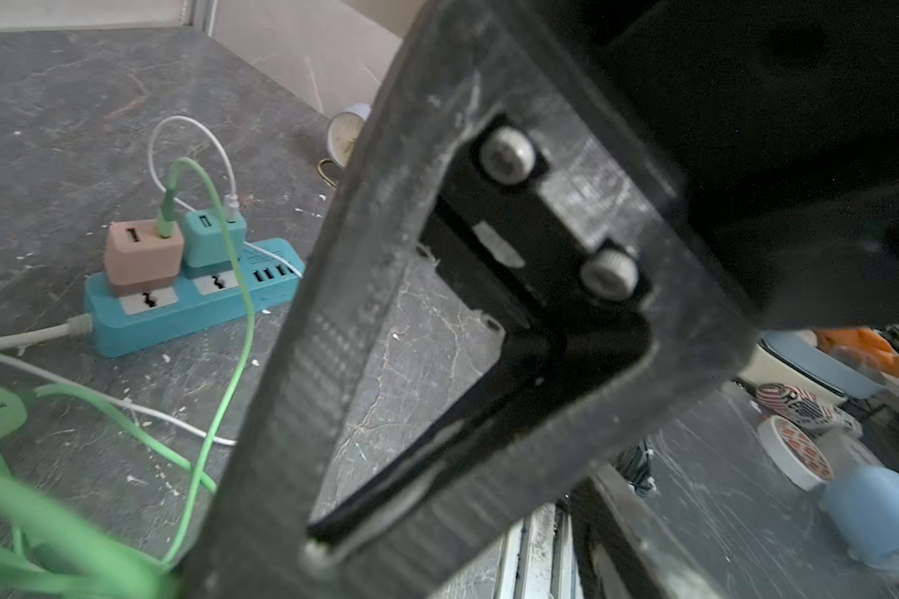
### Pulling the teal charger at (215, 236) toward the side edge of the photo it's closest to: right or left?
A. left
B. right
A

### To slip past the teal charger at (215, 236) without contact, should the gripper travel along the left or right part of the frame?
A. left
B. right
B

